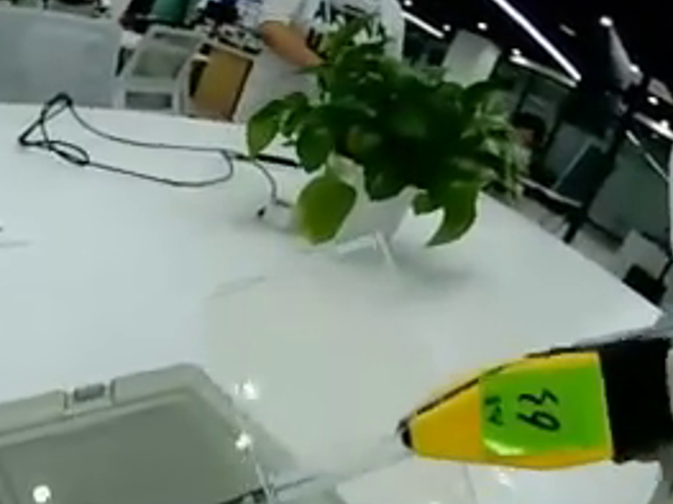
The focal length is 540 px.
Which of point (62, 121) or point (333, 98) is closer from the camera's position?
point (333, 98)

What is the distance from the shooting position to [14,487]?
210mm

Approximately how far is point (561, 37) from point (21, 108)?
540.5cm

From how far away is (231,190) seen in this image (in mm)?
819

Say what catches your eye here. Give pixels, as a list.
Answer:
- clear divider [336,354]

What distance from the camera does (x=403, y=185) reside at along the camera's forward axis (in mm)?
683

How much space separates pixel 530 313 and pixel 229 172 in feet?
1.82

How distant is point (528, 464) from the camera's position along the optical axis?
110mm

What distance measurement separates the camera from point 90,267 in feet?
1.55

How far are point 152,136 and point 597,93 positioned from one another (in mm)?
1715

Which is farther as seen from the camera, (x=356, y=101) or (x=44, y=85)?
(x=44, y=85)

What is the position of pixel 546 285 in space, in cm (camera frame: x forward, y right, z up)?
(107.8, 44.0, -5.7)

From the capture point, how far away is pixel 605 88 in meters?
1.86

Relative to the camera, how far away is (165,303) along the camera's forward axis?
1.520ft

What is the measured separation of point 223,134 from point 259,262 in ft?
2.12

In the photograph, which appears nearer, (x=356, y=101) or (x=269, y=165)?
(x=356, y=101)

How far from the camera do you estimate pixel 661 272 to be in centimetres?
456.3

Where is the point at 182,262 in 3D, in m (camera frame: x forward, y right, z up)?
(0.548, -0.159, -0.007)
